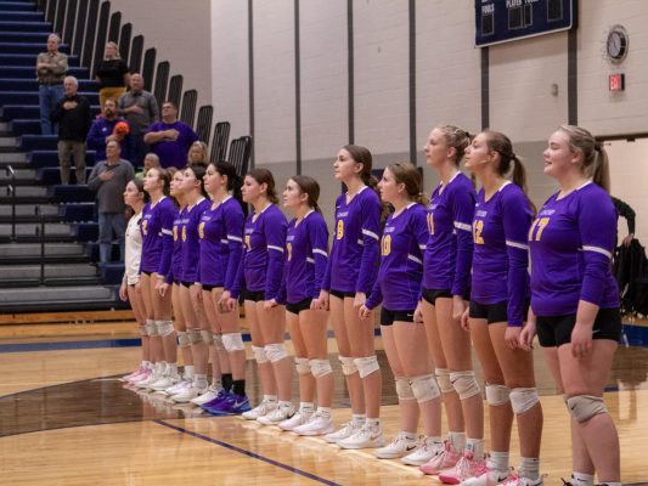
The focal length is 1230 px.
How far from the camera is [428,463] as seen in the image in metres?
6.52

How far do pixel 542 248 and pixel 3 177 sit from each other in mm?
14143

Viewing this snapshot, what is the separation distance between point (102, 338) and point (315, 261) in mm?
6863

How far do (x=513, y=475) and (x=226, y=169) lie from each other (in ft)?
12.8

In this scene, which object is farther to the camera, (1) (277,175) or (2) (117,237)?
(1) (277,175)

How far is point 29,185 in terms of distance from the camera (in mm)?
18424

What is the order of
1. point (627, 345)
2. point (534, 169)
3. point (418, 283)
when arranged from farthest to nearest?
1. point (534, 169)
2. point (627, 345)
3. point (418, 283)

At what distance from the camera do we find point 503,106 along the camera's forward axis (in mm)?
16811

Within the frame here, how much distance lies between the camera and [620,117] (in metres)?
14.9

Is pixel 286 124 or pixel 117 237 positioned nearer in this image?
pixel 117 237

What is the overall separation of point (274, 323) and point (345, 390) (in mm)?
1639

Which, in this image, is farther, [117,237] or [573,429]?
[117,237]

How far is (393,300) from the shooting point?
269 inches

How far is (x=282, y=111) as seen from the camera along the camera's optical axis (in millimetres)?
22782

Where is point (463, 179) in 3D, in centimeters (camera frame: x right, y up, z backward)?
(73, 33, -639)

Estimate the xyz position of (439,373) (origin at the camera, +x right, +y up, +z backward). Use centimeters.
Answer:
(62, -70, -658)

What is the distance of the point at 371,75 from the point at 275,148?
11.8 feet

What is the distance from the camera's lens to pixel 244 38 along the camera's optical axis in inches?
945

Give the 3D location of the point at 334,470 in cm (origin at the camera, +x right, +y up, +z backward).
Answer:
(6, -123, -666)

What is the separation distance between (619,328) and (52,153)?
577 inches

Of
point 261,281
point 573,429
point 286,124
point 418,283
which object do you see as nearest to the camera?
point 573,429

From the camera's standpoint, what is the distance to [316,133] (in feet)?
71.1

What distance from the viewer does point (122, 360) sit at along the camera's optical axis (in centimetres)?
1213
